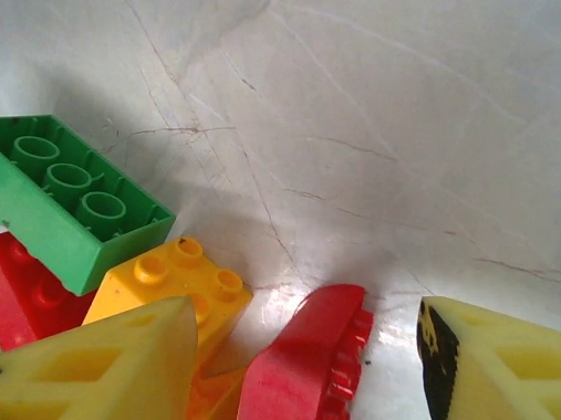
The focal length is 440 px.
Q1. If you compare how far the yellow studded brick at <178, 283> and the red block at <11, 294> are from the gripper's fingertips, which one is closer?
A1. yellow studded brick

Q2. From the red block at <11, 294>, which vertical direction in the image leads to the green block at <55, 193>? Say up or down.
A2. up

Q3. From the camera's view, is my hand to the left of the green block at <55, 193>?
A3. No.

